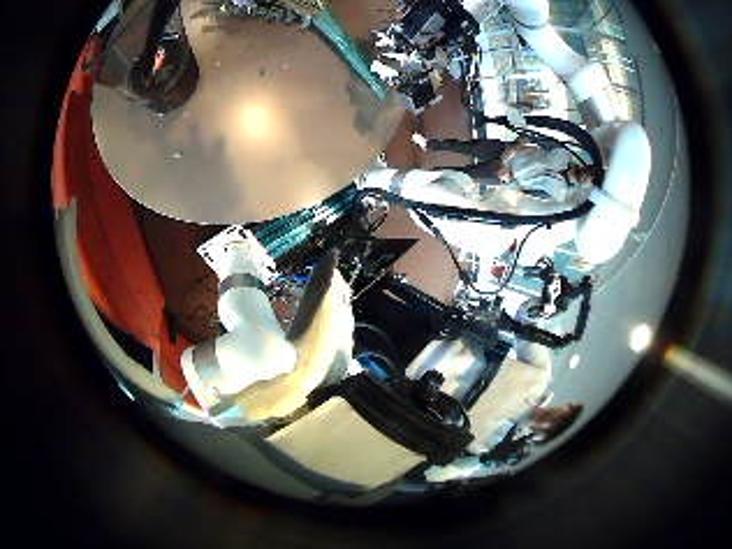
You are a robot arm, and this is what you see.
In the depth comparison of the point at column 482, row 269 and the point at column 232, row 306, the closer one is the point at column 232, row 306.
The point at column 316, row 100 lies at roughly 221 millimeters from the camera.
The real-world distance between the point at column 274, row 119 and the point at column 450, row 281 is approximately 4169 millimeters.
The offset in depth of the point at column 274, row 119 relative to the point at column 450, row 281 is -3622 millimeters.
